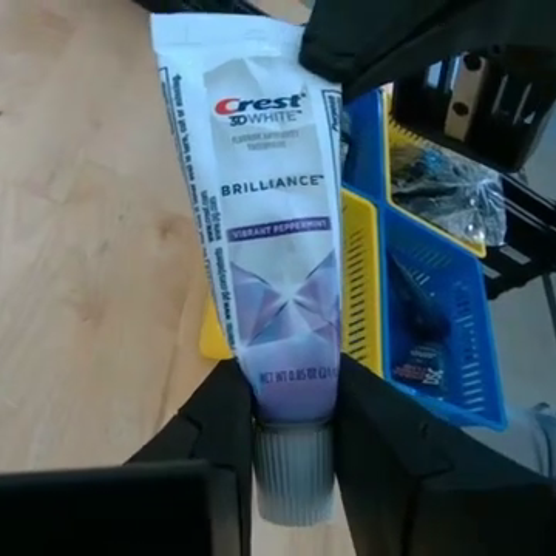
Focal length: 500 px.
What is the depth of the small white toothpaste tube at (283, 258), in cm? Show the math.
Actual span ≈ 2.4 cm
Edges: (207, 276), (341, 245)
Apparent span = √((341 - 207)² + (276 - 245)²) = 138 px
Depth = focal length · actual span / apparent span = 500 · 2.4 / 138 = 8.7 cm
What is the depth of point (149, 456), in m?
0.064
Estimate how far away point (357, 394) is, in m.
0.083
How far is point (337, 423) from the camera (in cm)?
8.9
